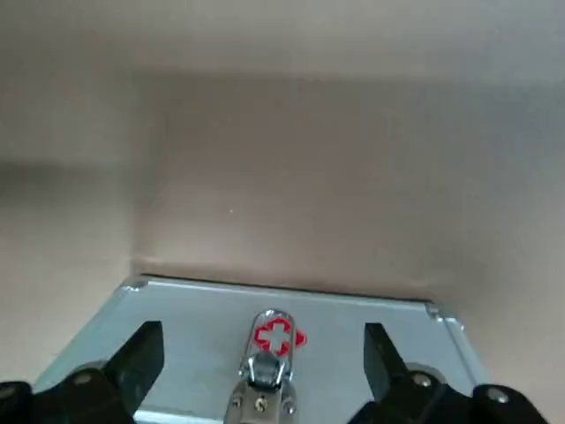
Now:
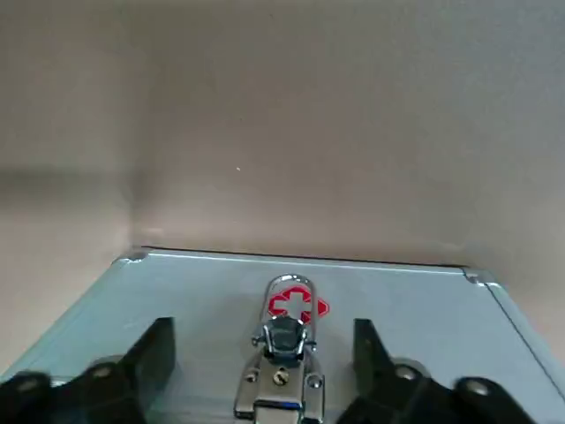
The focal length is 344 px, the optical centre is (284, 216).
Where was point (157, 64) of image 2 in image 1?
[165, 121]
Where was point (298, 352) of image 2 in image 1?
[277, 381]
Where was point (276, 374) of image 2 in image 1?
[258, 402]
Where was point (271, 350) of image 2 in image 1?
[254, 379]
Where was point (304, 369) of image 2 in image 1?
[281, 396]
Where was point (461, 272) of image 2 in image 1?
[423, 307]
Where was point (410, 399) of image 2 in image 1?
on the gripper
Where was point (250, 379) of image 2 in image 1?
[235, 404]
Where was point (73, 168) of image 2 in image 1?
[83, 203]
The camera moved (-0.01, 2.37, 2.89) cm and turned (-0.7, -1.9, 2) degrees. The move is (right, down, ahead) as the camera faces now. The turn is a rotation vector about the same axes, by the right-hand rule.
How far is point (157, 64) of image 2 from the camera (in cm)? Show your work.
Match in image 1: (165, 121)
Lens distortion: small
Without the rotation = (165, 121) rotated by (0.7, 1.9, -2) degrees = (174, 122)
Shift in y = 122 − 64 = 58 px
Pixels from centre = 122 − 216 = -94 px
Depth = (focal length × move down − pixels from centre × move ahead) ÷ shift = (344 × 2.37 − (-94) × 2.89) ÷ 58 = (815.28 − (-271.66)) ÷ 58 = 1086.94 ÷ 58 = 18.7 cm
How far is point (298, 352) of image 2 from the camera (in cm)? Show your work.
Match in image 1: (277, 381)
Lens distortion: small
Without the rotation = (277, 381) rotated by (0.7, 1.9, -2) degrees = (294, 376)
Shift in y = 376 − 352 = 24 px
Pixels from centre = 376 − 216 = 160 px
Depth = (focal length × move down − pixels from centre × move ahead) ÷ shift = (344 × 2.37 − 160 × 2.89) ÷ 24 = (815.28 − 462.4) ÷ 24 = 352.88 ÷ 24 = 14.7 cm
